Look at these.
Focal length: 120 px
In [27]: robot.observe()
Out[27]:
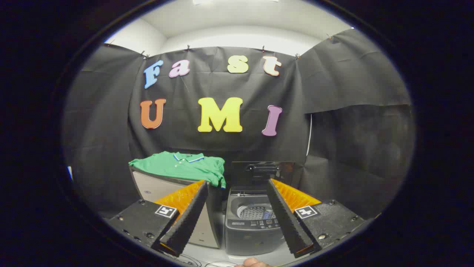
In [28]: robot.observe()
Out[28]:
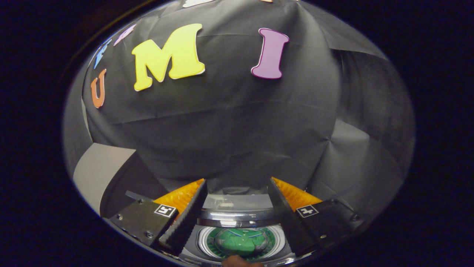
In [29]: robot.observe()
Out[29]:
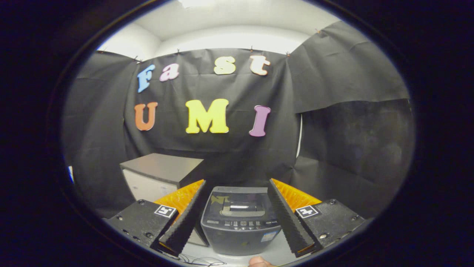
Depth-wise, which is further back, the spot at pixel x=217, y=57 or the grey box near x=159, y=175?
I'd go with the spot at pixel x=217, y=57.

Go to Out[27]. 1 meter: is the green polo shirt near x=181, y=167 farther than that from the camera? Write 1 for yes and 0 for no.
0

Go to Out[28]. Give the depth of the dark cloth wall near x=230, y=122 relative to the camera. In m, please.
Its depth is about 0.551 meters.

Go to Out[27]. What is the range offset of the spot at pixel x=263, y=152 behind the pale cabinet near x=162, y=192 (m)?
It's 0.688 meters farther away.

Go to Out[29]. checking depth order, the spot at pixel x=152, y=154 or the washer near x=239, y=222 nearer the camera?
That's the washer near x=239, y=222.

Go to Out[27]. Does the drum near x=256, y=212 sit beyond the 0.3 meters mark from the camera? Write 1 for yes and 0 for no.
1

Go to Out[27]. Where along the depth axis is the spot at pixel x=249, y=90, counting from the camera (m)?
Depth: 0.941 meters.

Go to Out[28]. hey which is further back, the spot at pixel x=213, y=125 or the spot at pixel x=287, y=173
It would be the spot at pixel x=287, y=173.

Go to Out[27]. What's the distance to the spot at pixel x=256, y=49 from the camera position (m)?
Roughly 0.884 meters.

